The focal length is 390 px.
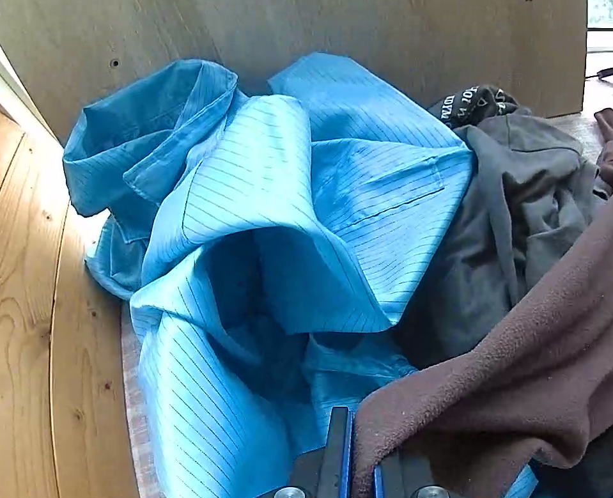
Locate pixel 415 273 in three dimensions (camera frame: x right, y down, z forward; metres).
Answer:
(0.055, 0.012, 0.196)

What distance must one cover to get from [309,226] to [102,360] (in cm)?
29.6

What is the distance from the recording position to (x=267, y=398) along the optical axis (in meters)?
0.22

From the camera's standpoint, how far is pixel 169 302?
16.9 centimetres

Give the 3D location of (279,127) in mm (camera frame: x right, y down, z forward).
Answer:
(-13, -57, 178)

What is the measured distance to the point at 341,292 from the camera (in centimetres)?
18.4

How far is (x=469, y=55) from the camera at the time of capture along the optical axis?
323 millimetres

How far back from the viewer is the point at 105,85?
0.29 meters

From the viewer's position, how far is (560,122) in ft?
1.21

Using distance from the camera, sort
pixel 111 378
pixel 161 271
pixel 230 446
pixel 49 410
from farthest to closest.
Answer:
pixel 111 378 > pixel 49 410 > pixel 161 271 > pixel 230 446

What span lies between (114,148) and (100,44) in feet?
0.31

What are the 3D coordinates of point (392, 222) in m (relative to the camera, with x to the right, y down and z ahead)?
(0.049, -0.016, 0.225)

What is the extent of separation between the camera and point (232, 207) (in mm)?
166

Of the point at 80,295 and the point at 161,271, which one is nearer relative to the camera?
the point at 161,271

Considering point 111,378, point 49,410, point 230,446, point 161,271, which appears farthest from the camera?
point 111,378

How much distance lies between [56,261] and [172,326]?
260 mm

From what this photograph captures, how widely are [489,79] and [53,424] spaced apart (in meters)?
0.50

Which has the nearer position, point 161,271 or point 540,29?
point 161,271

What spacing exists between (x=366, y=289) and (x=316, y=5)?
0.25 meters

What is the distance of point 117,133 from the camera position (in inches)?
12.01

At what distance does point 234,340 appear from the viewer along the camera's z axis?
212 millimetres

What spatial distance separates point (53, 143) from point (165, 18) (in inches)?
8.95
